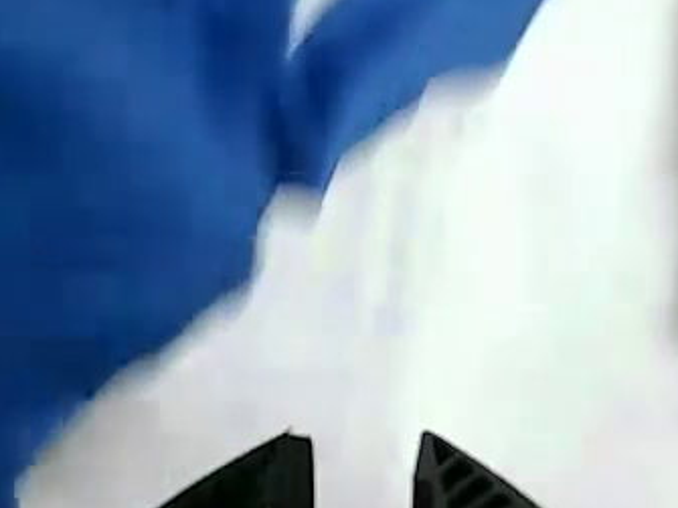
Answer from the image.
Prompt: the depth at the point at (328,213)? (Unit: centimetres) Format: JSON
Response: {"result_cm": 16.9}

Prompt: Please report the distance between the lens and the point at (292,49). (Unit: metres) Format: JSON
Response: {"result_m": 0.131}

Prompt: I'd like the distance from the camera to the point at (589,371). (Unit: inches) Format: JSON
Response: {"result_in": 7.6}

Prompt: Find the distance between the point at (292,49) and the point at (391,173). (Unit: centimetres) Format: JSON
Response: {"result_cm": 4.1}

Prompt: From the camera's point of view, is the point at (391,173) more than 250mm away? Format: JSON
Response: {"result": false}

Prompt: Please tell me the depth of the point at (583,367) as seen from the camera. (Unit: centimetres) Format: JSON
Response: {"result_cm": 19.2}

